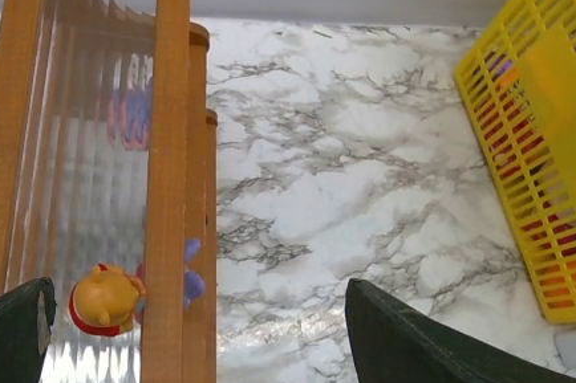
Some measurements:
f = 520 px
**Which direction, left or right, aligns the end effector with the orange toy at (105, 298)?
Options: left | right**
left

